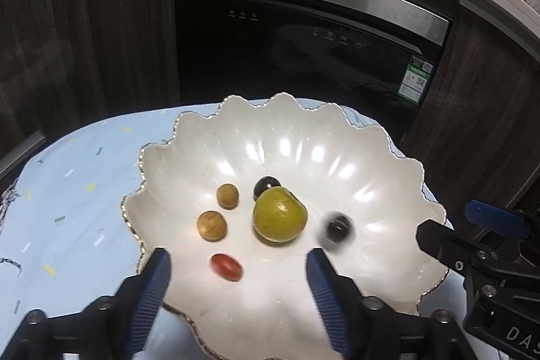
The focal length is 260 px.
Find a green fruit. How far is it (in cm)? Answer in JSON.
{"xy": [279, 216], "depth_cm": 20.9}
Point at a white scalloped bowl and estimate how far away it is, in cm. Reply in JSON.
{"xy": [338, 166], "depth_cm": 28.5}
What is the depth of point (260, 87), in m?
0.562
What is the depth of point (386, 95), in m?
0.405
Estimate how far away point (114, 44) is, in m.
0.483
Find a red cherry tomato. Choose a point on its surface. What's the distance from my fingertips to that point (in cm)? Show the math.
Where the fingertips would meet: at (237, 253), depth ≈ 13.1 cm
Red cherry tomato: at (225, 265), depth ≈ 20.3 cm
Ahead = object depth - fingertip depth = 20.3 - 13.1 = 7.2 cm
Right of the fingertips ≈ -0.9 cm
Down from the fingertips ≈ 2.9 cm
Total distance = √(ahead² + right² + down²) = √(7.2² + (-0.9)² + 2.9²) = 7.8 cm
